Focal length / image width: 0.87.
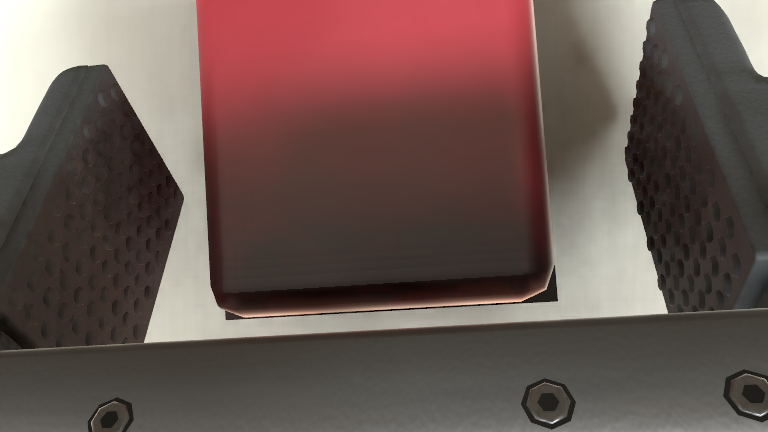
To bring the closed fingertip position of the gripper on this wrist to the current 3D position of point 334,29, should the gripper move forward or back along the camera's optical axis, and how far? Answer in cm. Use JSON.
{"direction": "back", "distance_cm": 1.7}

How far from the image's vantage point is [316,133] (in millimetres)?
112

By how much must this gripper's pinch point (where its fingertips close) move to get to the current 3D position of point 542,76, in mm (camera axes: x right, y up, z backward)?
(36, 12, -22)

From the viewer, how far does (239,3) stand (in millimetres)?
115

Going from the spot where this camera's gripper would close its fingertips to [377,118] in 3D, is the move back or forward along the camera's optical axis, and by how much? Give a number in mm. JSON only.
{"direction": "back", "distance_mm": 19}

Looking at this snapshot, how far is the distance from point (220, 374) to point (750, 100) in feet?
0.251

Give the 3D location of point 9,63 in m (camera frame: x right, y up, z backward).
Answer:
(-0.095, 0.039, -0.170)

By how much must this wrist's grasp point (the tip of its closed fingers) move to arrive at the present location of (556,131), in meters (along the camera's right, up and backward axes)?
(0.039, -0.001, -0.021)

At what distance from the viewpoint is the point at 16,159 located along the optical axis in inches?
4.20

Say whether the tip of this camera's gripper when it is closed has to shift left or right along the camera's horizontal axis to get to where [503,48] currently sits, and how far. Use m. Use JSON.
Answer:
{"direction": "right", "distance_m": 0.020}

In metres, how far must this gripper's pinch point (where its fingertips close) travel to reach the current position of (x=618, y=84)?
0.057

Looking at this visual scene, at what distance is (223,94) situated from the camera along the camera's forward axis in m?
0.115

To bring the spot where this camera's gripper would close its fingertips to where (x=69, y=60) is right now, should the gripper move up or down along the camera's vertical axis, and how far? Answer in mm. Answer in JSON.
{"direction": "up", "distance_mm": 19}

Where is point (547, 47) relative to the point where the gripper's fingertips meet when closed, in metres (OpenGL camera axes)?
(0.038, 0.018, -0.022)

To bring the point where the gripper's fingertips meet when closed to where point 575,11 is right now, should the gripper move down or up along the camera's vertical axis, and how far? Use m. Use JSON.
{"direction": "up", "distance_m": 0.026}

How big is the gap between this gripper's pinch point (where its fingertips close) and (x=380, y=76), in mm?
19

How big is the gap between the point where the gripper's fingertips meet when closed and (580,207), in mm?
52

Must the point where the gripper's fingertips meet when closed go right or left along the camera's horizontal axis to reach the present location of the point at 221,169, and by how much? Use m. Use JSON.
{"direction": "left", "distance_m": 0.027}

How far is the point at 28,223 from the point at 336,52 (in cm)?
5.4
